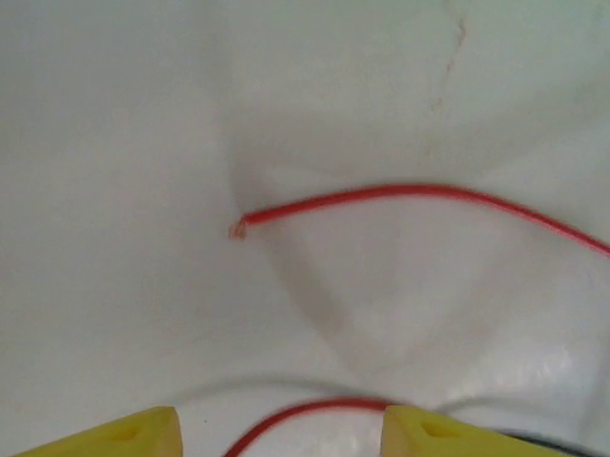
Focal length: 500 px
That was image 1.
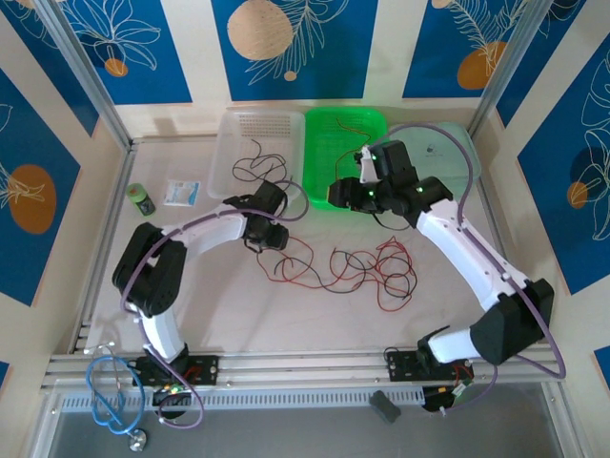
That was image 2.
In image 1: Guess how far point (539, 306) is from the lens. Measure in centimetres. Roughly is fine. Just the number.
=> 14
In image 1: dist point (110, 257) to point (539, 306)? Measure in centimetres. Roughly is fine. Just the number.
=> 12
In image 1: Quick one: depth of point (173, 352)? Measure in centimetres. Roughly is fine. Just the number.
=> 13
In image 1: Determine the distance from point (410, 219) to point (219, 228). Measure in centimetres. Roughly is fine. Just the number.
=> 5
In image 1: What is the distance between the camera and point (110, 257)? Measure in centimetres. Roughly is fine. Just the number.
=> 12
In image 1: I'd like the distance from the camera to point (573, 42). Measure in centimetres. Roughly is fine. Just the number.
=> 13
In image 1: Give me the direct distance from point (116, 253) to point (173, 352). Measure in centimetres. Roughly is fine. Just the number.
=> 3
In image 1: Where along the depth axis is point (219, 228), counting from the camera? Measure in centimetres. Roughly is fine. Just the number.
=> 13
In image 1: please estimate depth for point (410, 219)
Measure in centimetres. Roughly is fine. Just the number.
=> 13
